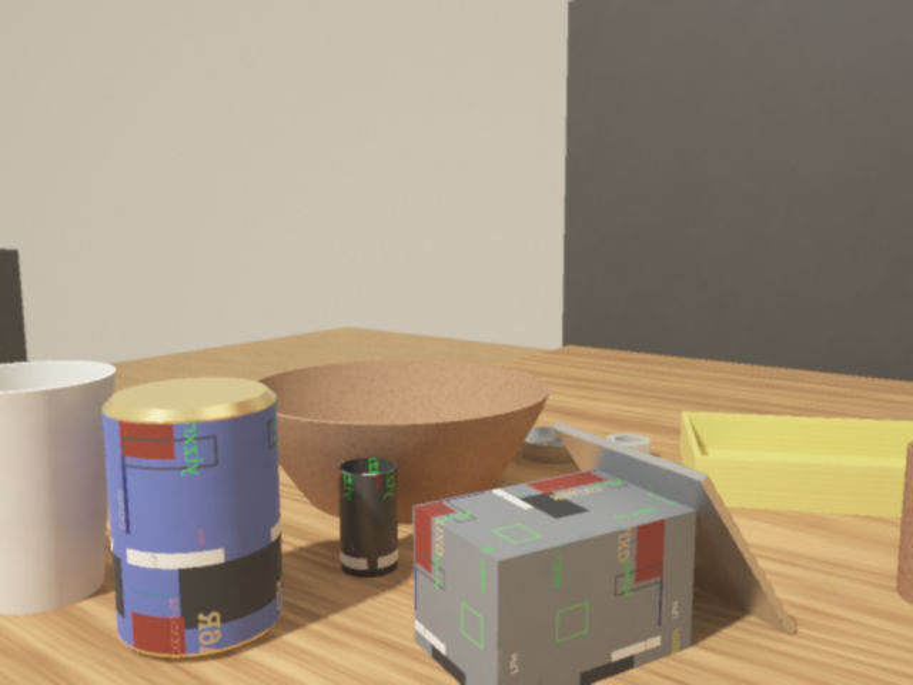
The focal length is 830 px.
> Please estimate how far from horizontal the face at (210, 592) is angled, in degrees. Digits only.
90
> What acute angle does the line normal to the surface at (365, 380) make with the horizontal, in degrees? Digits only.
25
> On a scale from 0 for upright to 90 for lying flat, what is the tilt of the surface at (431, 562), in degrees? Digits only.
0
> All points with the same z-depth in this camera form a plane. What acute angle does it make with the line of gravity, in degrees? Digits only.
9
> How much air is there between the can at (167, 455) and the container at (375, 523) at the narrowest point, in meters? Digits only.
0.042
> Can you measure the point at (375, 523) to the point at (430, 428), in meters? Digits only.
0.061
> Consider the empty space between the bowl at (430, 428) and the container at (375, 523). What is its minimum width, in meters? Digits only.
0.009
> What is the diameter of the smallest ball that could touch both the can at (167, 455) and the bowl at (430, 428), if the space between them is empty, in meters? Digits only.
0.060
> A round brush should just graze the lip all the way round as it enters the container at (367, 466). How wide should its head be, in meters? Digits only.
0.029
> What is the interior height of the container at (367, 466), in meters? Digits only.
0.053
